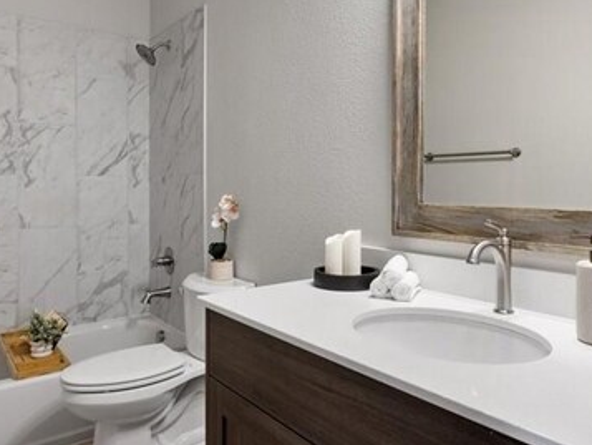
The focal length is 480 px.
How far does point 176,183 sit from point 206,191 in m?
0.39

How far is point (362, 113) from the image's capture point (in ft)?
5.05

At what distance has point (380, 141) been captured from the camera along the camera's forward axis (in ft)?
4.85

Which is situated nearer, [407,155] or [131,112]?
[407,155]

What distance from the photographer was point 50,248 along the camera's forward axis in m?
2.82

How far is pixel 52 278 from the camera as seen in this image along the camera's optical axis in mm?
2826

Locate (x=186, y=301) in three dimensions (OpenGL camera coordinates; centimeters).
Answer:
(-49, -35, -223)

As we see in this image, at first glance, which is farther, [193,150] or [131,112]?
[131,112]

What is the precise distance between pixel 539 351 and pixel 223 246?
1529 millimetres

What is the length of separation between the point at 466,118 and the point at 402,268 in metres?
0.44

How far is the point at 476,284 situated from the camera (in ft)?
3.93

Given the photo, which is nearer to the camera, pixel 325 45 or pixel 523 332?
pixel 523 332

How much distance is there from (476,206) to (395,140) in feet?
1.08

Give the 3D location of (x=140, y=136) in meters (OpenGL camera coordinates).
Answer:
(-0.99, 0.56, -3.09)

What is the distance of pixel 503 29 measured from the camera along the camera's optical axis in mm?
1153

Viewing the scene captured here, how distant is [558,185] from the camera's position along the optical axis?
1.05 metres

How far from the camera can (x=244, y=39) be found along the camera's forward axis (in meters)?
2.12

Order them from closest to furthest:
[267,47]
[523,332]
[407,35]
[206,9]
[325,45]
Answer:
[523,332], [407,35], [325,45], [267,47], [206,9]

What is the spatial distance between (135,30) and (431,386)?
9.85ft

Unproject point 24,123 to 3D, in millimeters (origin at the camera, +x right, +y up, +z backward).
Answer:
(-1498, 555, -2696)

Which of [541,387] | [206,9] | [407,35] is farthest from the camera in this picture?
[206,9]

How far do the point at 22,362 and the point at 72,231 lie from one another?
801mm

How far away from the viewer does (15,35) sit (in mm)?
2628
